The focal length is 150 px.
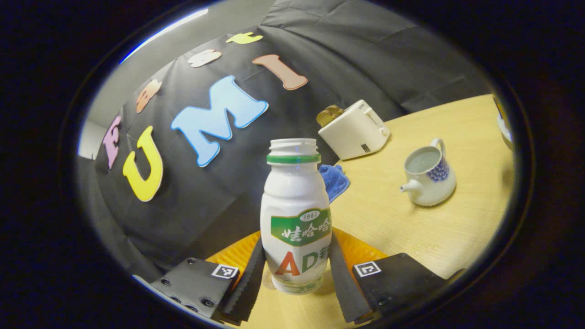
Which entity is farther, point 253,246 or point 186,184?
point 186,184

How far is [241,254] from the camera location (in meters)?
0.086

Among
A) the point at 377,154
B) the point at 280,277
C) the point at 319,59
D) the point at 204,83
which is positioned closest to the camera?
the point at 280,277

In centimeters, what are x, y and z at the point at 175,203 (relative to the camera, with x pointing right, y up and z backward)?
(-51.8, -17.6, -47.8)

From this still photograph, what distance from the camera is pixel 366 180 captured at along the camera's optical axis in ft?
1.121

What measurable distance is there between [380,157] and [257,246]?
0.413m

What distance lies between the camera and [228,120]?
0.521 m

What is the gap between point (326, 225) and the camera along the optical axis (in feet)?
0.307

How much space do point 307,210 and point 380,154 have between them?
0.408 m

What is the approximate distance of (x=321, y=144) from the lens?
597 mm

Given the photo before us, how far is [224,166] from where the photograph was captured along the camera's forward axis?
522mm

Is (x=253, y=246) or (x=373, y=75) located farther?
(x=373, y=75)

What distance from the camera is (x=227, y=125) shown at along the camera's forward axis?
520 millimetres

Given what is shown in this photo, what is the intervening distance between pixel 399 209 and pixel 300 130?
0.489 metres

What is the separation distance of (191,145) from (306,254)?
616 mm

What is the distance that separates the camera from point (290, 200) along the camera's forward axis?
0.086 m

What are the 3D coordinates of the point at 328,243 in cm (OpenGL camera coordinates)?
(2.9, -6.9, -10.0)

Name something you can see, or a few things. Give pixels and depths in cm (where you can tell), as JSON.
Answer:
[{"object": "white teapot", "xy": [429, 176]}, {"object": "white water bottle", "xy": [295, 214]}, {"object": "wooden table", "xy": [402, 228], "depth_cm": 14.8}]
